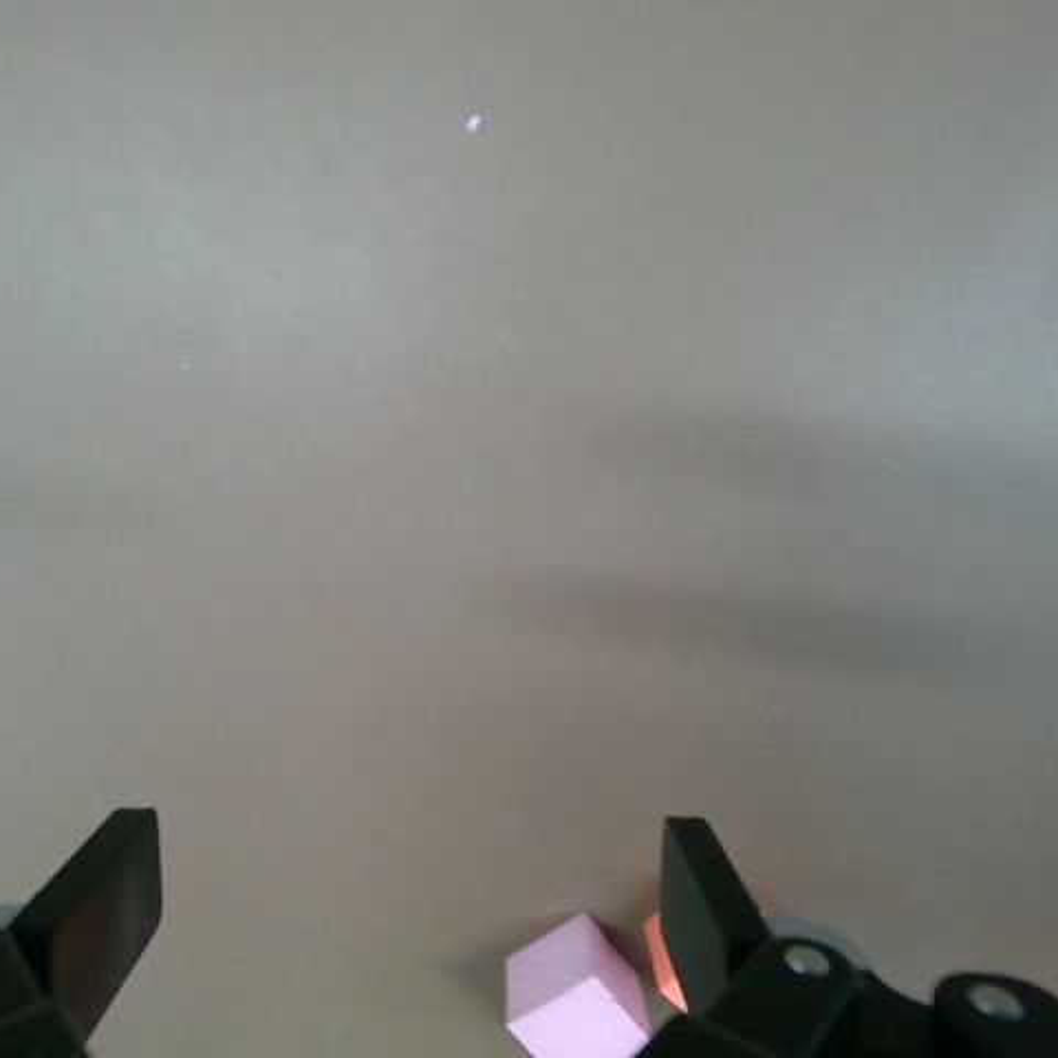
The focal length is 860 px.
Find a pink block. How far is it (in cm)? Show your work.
Location: (574, 992)
Edge pixels: (508, 986), (640, 986)
Size in pixels = 640 - 508 = 132 px
Real size ~ 8.3 cm
Distance from the camera = focal length * real size / size in pixels = 860 * 8.3 / 132 = 54.1 cm
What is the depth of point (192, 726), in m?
0.535
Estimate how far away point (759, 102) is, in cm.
44.3
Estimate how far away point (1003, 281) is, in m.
0.455
